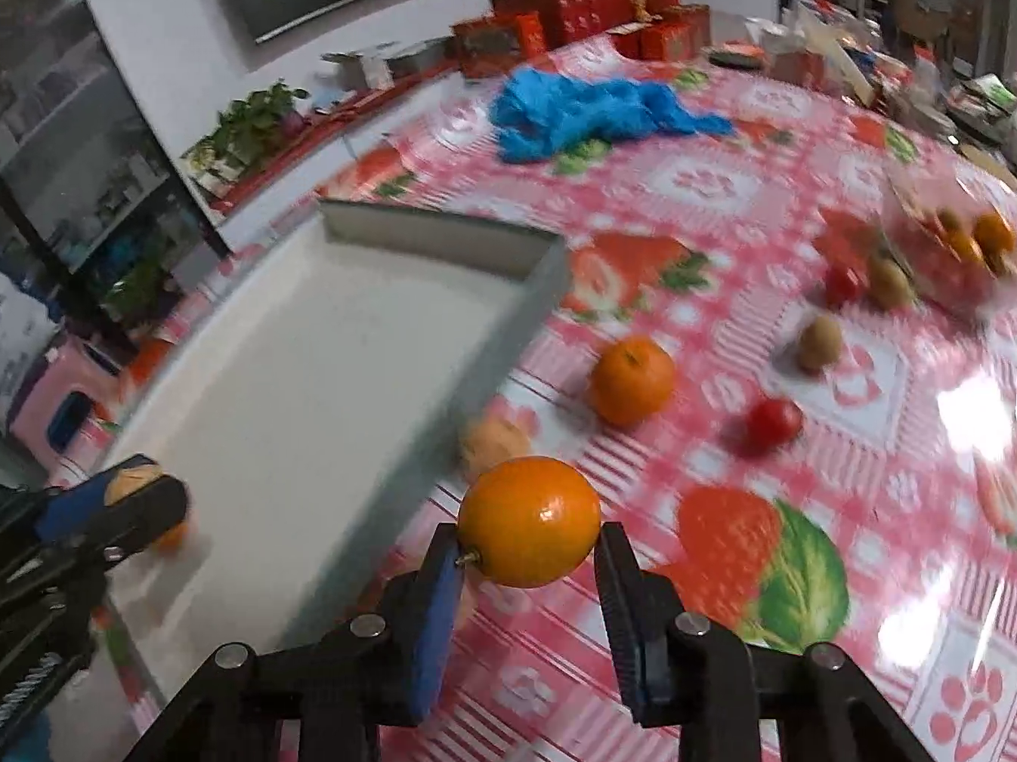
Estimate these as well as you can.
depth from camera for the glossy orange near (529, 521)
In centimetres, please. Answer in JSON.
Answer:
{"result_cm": 10}
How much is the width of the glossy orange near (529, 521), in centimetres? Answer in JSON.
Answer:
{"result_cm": 3}
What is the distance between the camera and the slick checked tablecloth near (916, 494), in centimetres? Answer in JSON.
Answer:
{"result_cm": 15}
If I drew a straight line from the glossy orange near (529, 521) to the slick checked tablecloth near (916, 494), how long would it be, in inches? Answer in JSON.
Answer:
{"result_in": 7}
